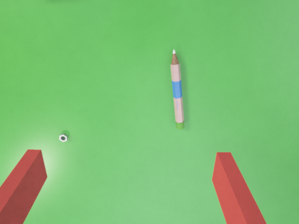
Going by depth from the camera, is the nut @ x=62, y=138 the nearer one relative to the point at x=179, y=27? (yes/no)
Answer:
No
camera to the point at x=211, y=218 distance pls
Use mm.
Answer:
385 mm
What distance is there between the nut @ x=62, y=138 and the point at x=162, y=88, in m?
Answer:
0.147 m
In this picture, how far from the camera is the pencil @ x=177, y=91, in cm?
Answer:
28.0 cm
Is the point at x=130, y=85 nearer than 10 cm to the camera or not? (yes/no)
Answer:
No
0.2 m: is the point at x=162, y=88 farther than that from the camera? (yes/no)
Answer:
Yes
